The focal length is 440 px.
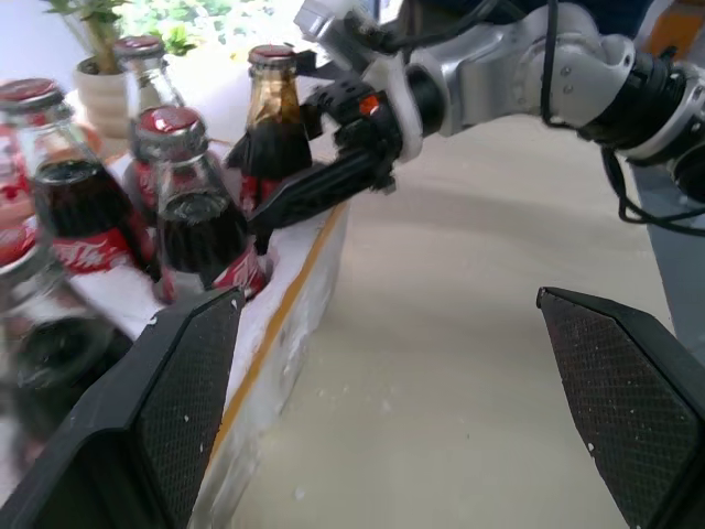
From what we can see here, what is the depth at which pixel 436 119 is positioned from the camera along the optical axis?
26.7 cm

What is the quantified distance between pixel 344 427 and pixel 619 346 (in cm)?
22.1

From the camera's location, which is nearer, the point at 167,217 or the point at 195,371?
the point at 195,371

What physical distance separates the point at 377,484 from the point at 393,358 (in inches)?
3.39

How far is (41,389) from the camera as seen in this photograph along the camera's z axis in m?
0.14

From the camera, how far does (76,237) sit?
0.23 meters

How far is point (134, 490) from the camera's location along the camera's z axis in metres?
0.06

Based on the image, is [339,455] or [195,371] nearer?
[195,371]

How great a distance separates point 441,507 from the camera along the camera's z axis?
237mm

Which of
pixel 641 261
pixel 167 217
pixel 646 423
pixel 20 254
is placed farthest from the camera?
pixel 641 261

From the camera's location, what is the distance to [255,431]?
22.8 cm

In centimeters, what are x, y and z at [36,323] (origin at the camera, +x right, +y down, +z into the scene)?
(-9.4, 1.7, 13.0)

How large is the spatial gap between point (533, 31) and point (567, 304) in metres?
0.22

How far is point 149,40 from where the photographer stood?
0.26 m

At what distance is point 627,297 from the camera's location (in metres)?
0.36

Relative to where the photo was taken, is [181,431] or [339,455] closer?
[181,431]

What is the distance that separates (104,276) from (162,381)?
20.0 cm

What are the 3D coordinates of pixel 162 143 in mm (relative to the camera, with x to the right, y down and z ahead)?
(-77, -50, 178)

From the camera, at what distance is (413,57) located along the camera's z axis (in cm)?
26.4

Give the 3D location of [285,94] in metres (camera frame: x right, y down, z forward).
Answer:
(-0.036, -0.096, 0.243)

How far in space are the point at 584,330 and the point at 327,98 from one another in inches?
8.66

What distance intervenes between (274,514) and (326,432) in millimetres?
53

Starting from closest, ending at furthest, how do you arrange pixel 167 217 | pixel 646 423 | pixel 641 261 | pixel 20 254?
1. pixel 646 423
2. pixel 20 254
3. pixel 167 217
4. pixel 641 261
